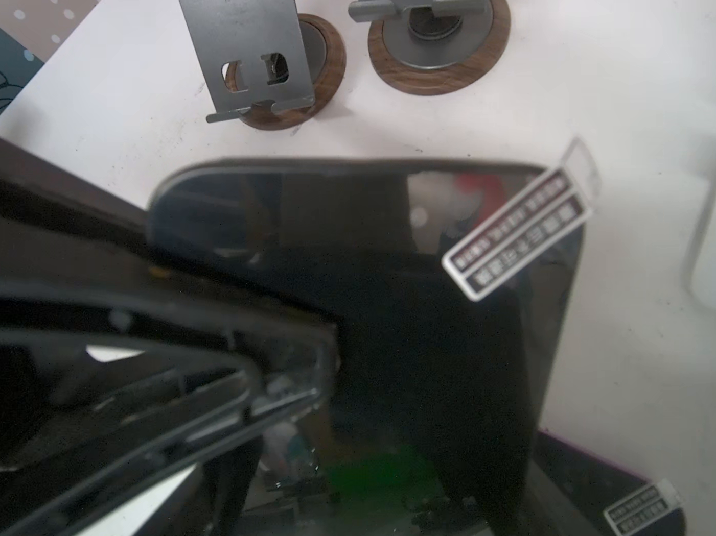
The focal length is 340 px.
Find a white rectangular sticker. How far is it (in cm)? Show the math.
Pixel: (547, 210)
Endpoints: (498, 210), (534, 258)
Apparent size = √((534 − 498)² + (258 − 210)²) = 60 px
True size ≈ 1.0 cm
Depth = focal length × true size ÷ apparent size = 340 × 1.0 ÷ 60 = 5.7 cm
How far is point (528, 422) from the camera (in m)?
0.069
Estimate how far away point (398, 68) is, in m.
0.228
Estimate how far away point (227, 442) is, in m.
0.060
